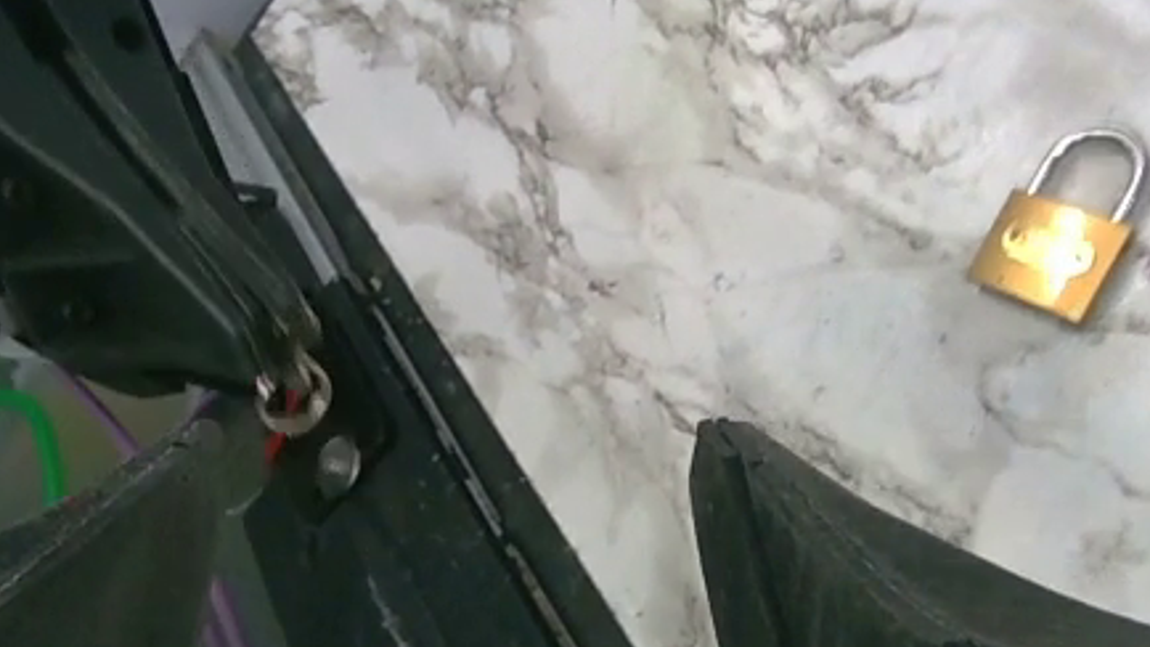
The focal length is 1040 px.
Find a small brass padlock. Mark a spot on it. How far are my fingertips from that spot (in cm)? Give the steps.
Where the fingertips would meet: pixel (465, 449), depth ≈ 14.9 cm
Small brass padlock: pixel (1047, 253), depth ≈ 30.4 cm
Ahead = object depth - fingertip depth = 30.4 - 14.9 = 15.5 cm
Right of the fingertips ≈ 16.5 cm
Down from the fingertips ≈ -3.7 cm
Straight-line distance = √(ahead² + right² + down²) = √(15.5² + 16.5² + (-3.7)²) = 22.9 cm
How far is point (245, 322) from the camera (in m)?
0.192
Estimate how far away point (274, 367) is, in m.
0.195
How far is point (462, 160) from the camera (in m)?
0.510
